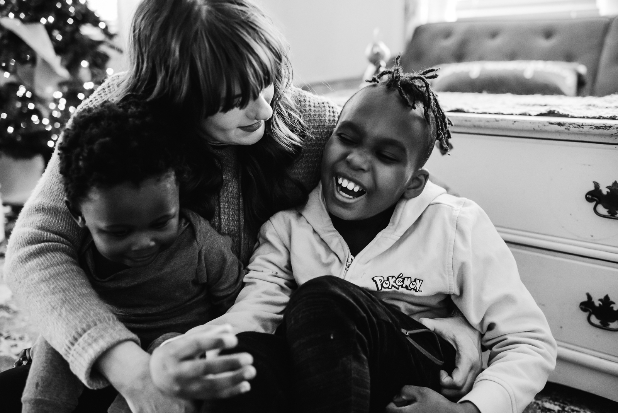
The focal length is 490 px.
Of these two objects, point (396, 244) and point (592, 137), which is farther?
point (592, 137)

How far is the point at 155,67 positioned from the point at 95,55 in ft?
5.62

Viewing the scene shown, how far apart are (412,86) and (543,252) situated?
645 millimetres

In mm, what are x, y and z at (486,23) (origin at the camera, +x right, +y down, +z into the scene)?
(815, -838, 2246)

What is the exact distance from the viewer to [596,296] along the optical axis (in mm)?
1168

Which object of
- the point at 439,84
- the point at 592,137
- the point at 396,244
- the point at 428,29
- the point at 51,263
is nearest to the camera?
the point at 51,263

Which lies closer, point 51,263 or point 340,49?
point 51,263

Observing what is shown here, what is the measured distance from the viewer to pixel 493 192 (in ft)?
4.17

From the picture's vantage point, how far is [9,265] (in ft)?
2.40

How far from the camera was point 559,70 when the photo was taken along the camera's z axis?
5.96 ft

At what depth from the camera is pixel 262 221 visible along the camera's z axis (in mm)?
964

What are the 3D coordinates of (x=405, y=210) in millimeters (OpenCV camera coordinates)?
(171, 6, 867)

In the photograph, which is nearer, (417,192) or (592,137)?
(417,192)

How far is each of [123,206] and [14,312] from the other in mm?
1209

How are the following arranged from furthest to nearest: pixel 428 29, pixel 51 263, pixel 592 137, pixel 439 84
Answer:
pixel 428 29 → pixel 439 84 → pixel 592 137 → pixel 51 263

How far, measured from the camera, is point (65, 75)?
2211mm

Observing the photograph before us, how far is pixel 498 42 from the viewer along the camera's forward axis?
85.7 inches

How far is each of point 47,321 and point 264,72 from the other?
18.4 inches

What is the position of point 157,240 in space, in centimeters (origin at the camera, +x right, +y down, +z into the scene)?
(-22, 5, 71)

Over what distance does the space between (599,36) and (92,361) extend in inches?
84.8

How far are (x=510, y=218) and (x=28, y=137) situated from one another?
2054mm

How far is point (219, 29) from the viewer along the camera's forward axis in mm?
707

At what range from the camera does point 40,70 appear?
2199 millimetres
